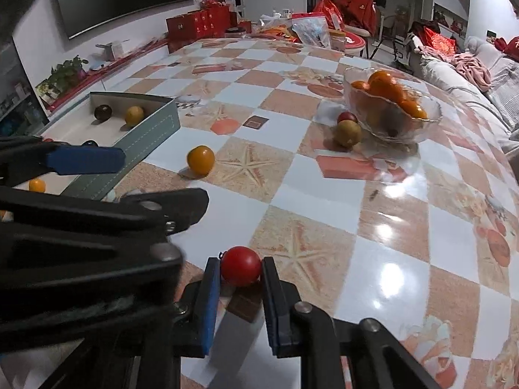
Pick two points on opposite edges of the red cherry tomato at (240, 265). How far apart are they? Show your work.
True size: about 2.1 cm
Edge pixels: (240, 246), (240, 286)
Size in pixels = 286 - 246 = 40 px
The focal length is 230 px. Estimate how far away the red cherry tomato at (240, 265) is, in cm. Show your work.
Distance = focal length * true size / size in pixels = 230 * 2.1 / 40 = 12.1 cm
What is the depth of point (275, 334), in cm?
6.7
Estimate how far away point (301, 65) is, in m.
0.337
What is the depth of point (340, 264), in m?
0.130
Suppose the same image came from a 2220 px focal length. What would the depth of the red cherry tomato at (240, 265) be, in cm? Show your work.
Distance = focal length * true size / size in pixels = 2220 * 2.1 / 40 = 116.5 cm
